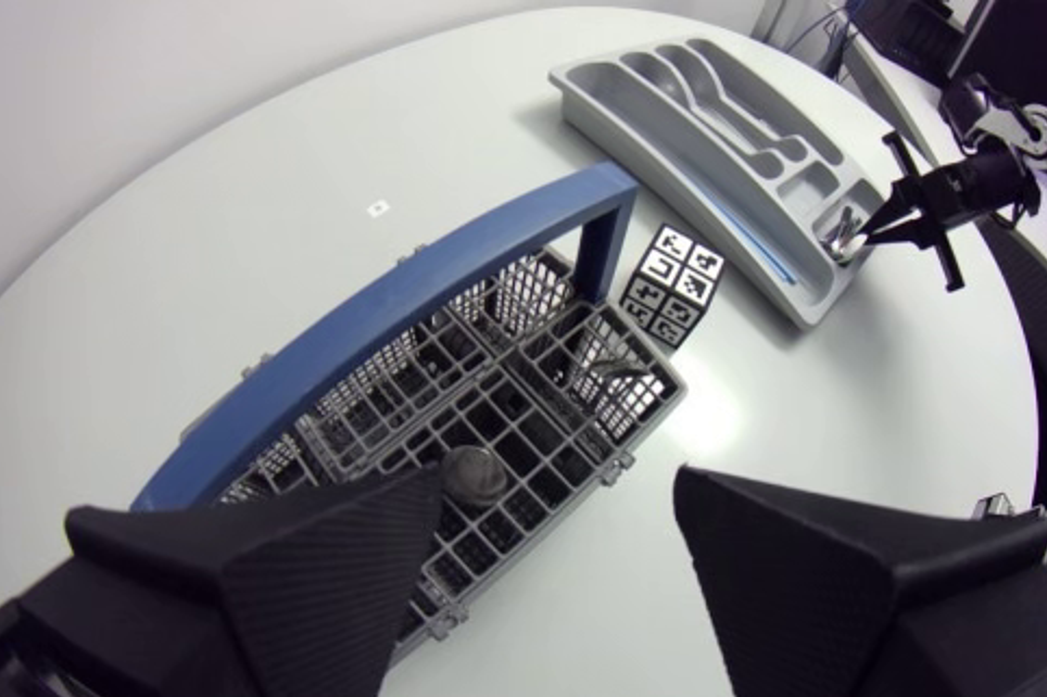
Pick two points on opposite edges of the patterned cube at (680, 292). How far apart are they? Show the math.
Real span ≈ 5.7 cm
Opposite edges: (636, 267), (706, 306)
Apparent span = √((706 − 636)² + (306 − 267)²) = 80 px
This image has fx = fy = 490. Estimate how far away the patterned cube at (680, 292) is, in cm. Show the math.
Distance from the camera = focal length × real span ÷ apparent span = 490 × 5.7 ÷ 80 = 34.9 cm
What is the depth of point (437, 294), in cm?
13.0
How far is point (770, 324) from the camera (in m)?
0.416
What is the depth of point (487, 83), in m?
0.513
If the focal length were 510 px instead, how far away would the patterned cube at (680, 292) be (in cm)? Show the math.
Distance from the camera = focal length × real span ÷ apparent span = 510 × 5.7 ÷ 80 = 36.3 cm
